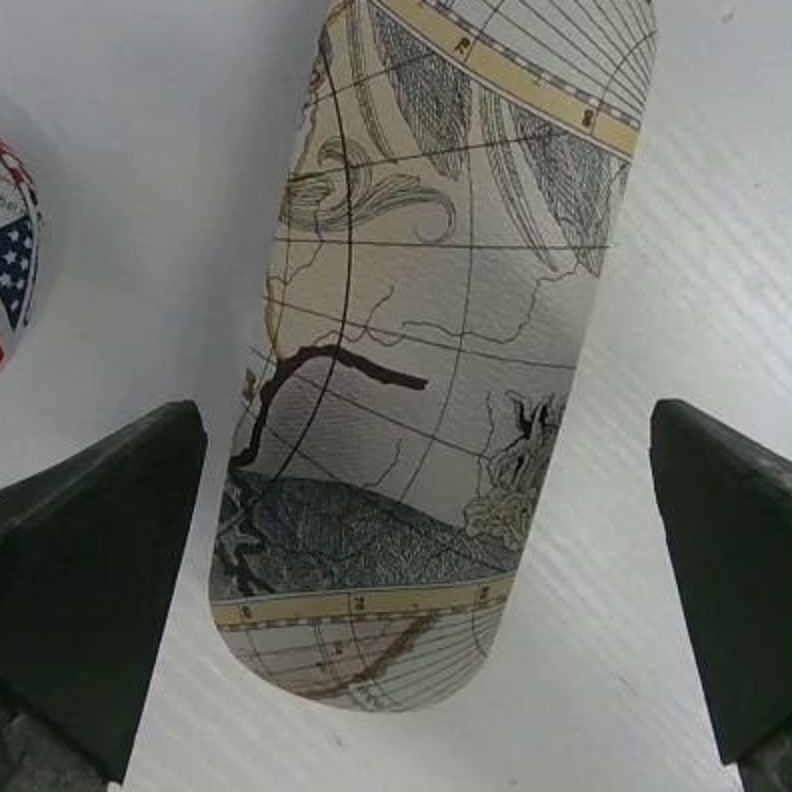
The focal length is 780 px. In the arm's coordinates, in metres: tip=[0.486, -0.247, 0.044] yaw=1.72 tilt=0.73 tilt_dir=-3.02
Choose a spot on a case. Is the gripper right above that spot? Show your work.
Case: pixel (443, 293)
Spot straight below the gripper: (421, 411)
Offset right in the picture ≈ 0.004 m
Offset up in the picture ≈ 0.024 m
Picture right, in the arm's axes = (cos(yaw), sin(yaw)) = (cos(1.72), sin(1.72)) = (-0.149, 0.989)
Picture up, in the arm's axes = (-sin(yaw), cos(yaw)) = (-0.989, -0.149)
Move = offset right × picture right + offset up × picture up = 0.004 × (-0.149, 0.989) + 0.024 × (-0.989, -0.149) = (-0.024, 0.000) m
New position = tip + move = (0.486, -0.247) + (-0.024, 0.000) = (0.462, -0.247) m
Distance to move = √((-0.024)² + 0.000²) = 0.024 m
Lined up (within 0.02 m)? 0.024 ≥ 0.02, so no
